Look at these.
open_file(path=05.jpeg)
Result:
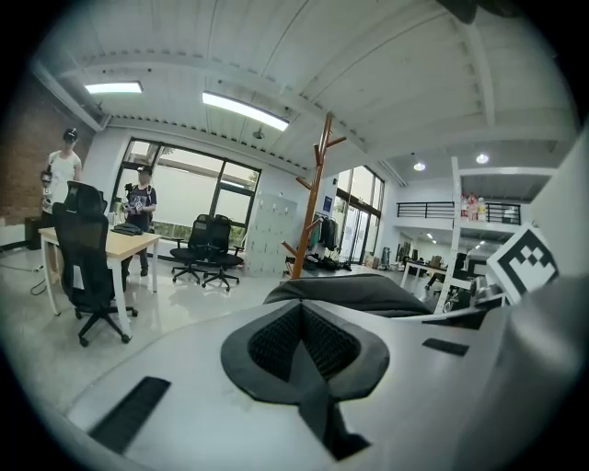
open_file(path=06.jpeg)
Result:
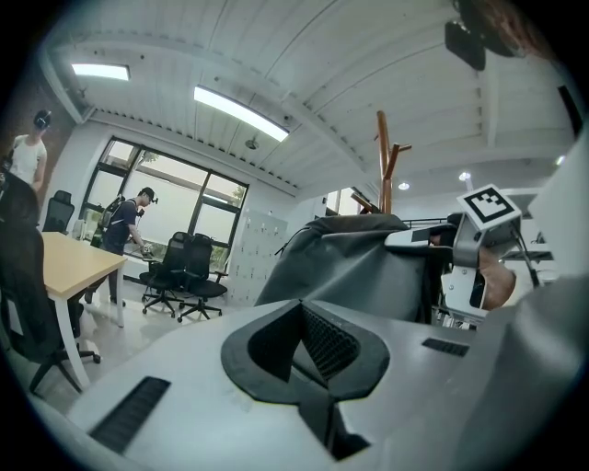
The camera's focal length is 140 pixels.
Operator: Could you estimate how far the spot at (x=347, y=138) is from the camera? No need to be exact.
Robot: Close to 1.7 metres.
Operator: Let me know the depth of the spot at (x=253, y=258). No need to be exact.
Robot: It's roughly 2.5 metres from the lens.
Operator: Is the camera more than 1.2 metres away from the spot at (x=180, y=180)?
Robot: yep
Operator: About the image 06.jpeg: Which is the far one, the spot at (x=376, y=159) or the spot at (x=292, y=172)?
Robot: Farther: the spot at (x=292, y=172)
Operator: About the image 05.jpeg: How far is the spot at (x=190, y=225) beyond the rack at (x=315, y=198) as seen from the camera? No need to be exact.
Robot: It's 2.2 metres farther away.
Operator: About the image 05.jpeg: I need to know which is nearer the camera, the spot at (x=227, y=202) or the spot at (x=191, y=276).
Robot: Closer: the spot at (x=191, y=276)
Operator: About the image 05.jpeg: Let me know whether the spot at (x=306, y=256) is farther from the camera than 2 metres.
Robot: yep
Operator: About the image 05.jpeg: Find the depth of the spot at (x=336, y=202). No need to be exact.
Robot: I'd say 4.6 metres.
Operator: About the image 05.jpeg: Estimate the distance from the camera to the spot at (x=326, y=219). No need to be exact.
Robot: Its depth is about 3.7 metres.
